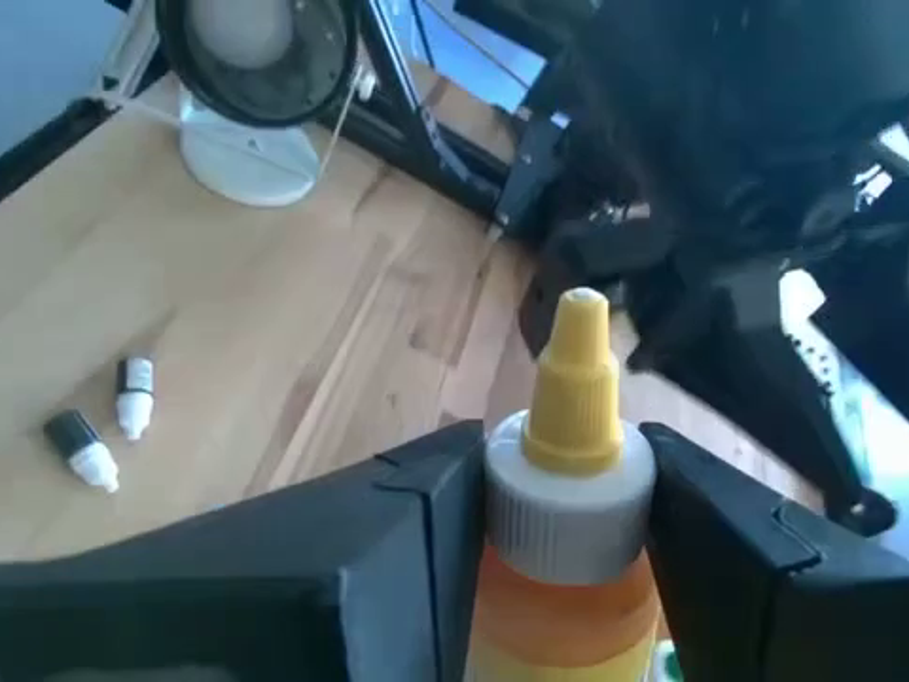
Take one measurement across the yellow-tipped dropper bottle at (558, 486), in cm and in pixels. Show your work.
True span ≈ 2.4 cm
Opposite edges: (488, 481), (650, 494)
Span in the image = √((650 - 488)² + (494 - 481)²) = 163 px
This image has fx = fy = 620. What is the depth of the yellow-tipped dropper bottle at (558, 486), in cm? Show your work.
Depth = focal length × true span / span in the image = 620 × 2.4 / 163 = 9.1 cm
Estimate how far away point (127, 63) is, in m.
0.456
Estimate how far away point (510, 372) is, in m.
0.513
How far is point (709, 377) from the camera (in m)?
0.198
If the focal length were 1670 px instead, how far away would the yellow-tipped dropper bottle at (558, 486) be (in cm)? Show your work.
Depth = focal length × true span / span in the image = 1670 × 2.4 / 163 = 24.6 cm
